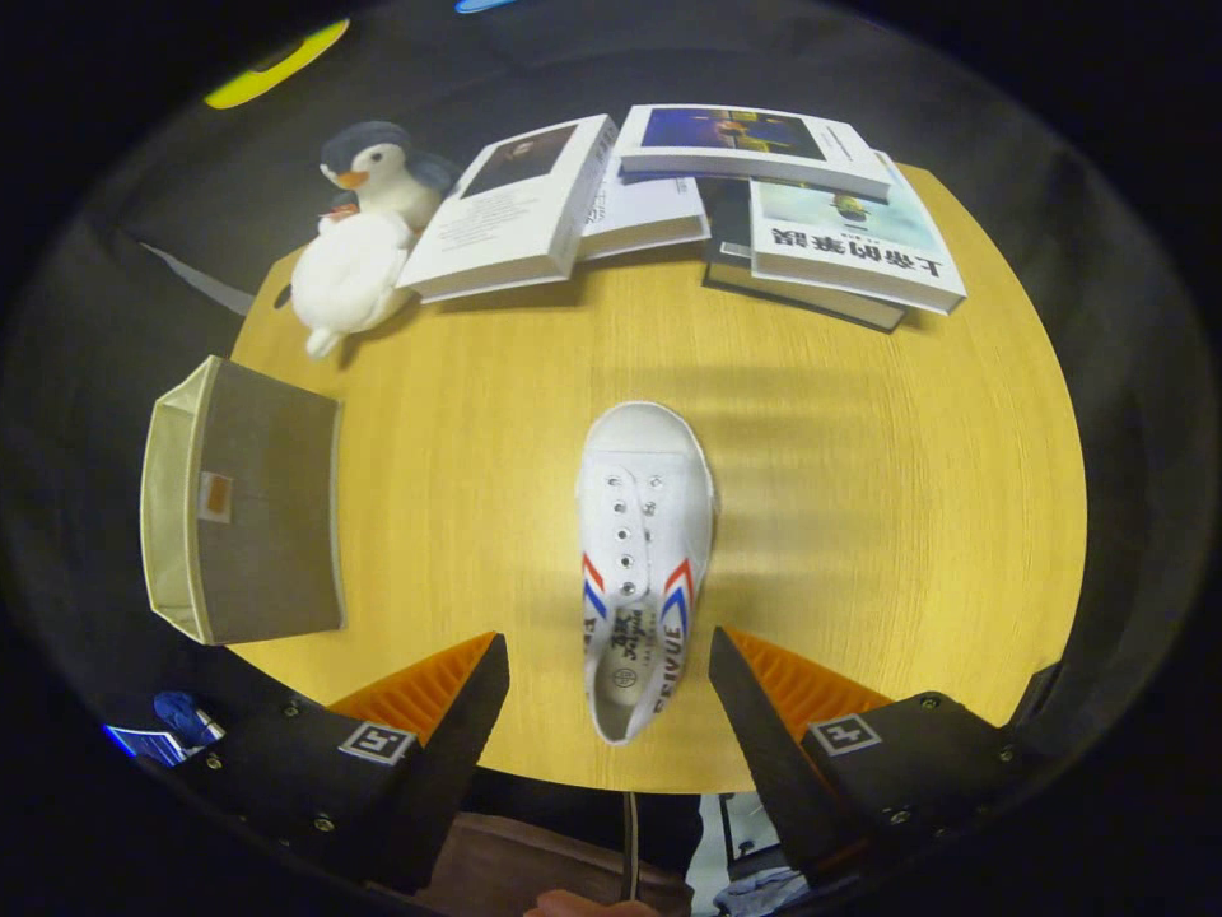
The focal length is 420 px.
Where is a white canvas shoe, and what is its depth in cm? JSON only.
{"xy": [643, 561], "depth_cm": 23.2}
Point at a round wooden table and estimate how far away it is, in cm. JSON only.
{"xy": [862, 484], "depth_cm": 25.6}
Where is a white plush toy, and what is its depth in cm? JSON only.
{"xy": [346, 280], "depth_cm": 29.6}
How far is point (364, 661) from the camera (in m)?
0.315
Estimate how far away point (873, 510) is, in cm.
25.1
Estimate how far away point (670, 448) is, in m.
0.243
